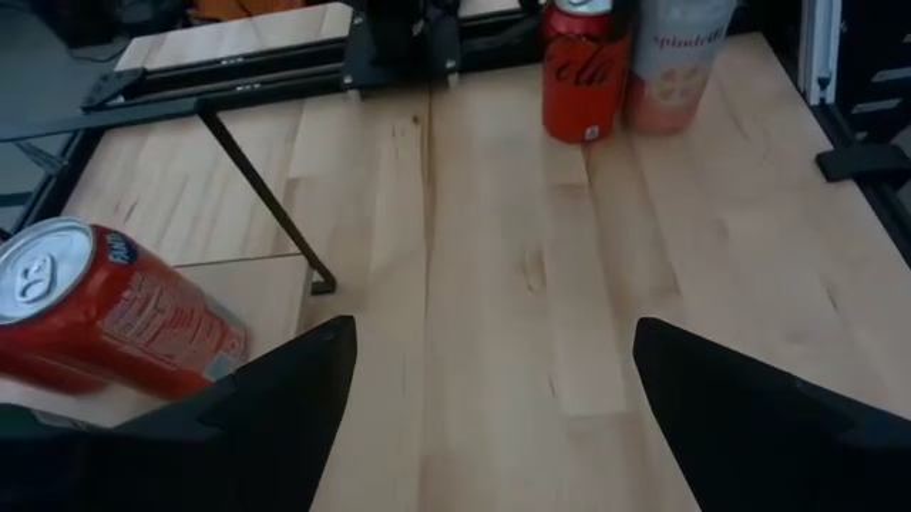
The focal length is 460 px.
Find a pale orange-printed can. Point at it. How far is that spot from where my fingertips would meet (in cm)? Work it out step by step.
Where the fingertips would meet: at (501, 341), depth: about 11.0 cm
Pale orange-printed can: at (685, 23), depth: about 31.3 cm
Ahead = object depth - fingertip depth = 31.3 - 11.0 = 20.3 cm
Right of the fingertips: about 14.5 cm
Down from the fingertips: about -18.2 cm
Straight-line distance = sqrt(ahead^2 + right^2 + down^2) = sqrt(20.3^2 + 14.5^2 + (-18.2)^2) = 30.9 cm
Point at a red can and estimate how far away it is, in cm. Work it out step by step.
Pixel: (106, 315)
Edges: (101, 376), (139, 246)
Apparent span = sqrt((139 - 101)^2 + (376 - 246)^2) = 135 px
Real span: about 6.5 cm
Distance from the camera = focal length * real span / apparent span = 460 * 6.5 / 135 = 22.1 cm
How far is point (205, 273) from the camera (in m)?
0.34
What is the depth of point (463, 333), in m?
0.33
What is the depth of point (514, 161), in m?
0.41
